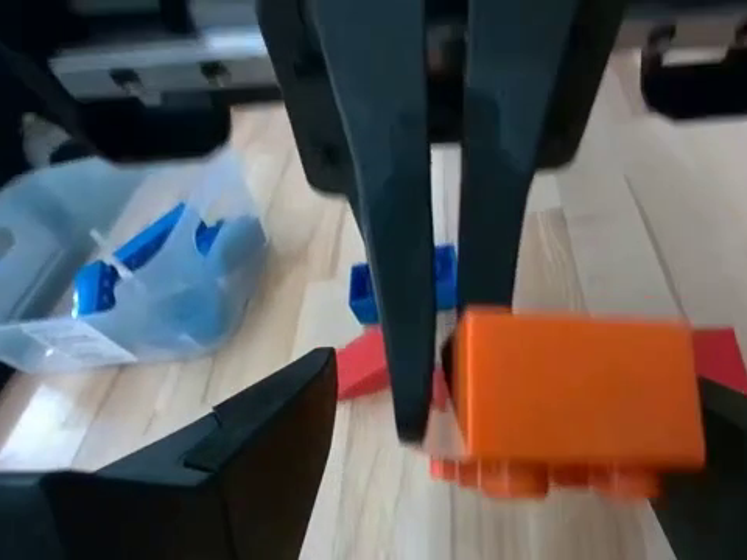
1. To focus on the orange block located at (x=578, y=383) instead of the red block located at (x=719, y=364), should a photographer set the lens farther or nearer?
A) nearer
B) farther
A) nearer
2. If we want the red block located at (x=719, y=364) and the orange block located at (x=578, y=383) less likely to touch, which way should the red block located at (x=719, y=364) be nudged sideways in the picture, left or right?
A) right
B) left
A) right
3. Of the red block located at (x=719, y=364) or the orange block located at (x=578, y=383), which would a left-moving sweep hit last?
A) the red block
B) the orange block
B) the orange block
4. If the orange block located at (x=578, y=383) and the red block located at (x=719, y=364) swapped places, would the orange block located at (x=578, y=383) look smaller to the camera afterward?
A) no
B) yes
B) yes
